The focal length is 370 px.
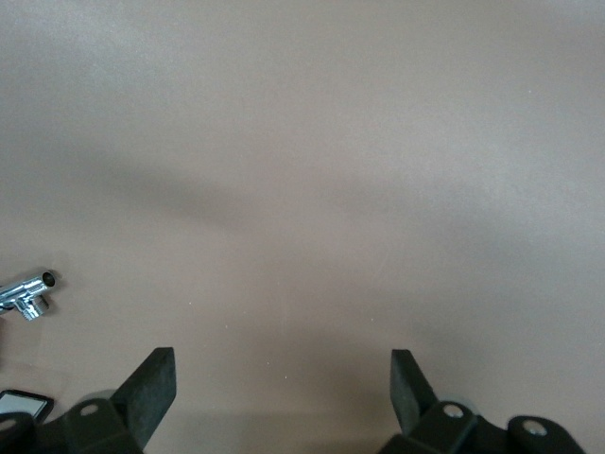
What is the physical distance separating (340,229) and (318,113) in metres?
0.105

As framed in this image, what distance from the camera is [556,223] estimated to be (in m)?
0.354

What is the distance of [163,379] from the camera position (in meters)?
0.138

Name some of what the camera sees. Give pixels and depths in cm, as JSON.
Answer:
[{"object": "small chrome fitting", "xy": [28, 294], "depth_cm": 32.6}]

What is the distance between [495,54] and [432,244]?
173mm

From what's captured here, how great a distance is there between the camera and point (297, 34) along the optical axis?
29.5 cm

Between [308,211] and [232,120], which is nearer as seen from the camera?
[232,120]

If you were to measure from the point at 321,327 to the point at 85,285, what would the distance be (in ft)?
0.759

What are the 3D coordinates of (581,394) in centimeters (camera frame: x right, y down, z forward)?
(31.7, 18.8, 41.8)

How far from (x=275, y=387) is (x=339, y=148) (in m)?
0.256

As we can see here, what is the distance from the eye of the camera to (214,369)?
37.9 centimetres

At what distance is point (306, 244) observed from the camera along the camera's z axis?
34.6 centimetres

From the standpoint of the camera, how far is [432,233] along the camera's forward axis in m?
0.349

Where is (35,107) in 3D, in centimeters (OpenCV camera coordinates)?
(-22.2, -10.2, 29.9)

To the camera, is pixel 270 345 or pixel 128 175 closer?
pixel 128 175

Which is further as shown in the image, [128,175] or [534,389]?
[534,389]

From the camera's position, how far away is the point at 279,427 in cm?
40.5

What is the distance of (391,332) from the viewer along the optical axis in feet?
1.241
